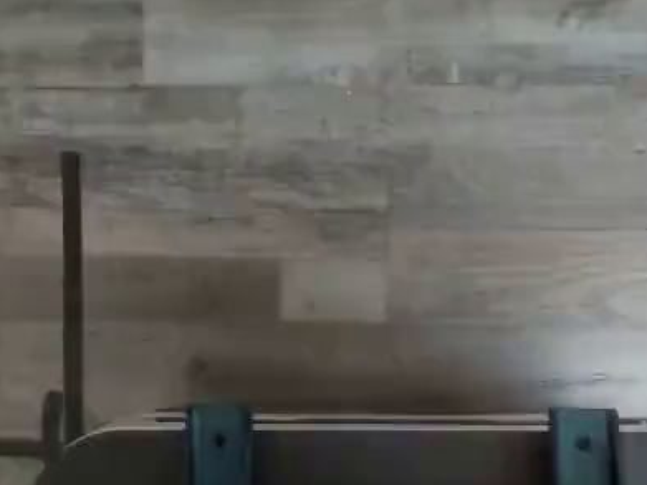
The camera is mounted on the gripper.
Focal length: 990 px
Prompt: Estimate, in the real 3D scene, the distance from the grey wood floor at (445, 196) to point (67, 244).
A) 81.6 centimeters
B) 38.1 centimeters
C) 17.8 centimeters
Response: B)

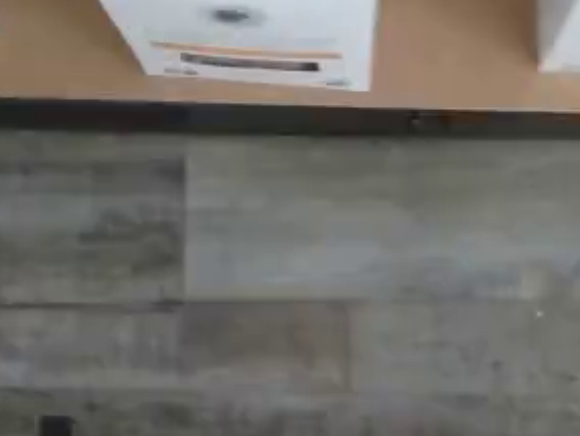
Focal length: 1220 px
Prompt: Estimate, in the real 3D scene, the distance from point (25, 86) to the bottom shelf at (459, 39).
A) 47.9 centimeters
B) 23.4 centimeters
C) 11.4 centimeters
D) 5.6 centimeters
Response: B)

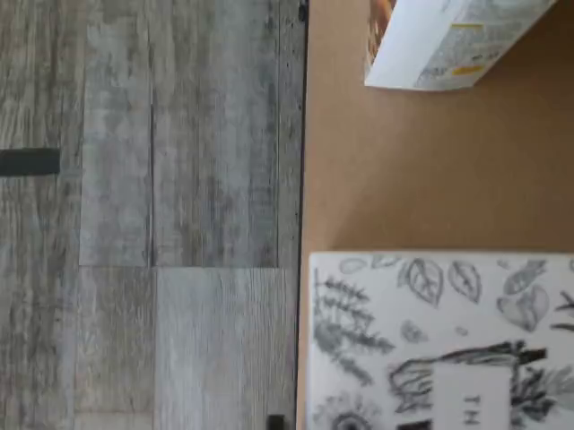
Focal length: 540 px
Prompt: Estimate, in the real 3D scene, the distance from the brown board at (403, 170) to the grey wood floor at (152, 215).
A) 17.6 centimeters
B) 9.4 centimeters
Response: A)

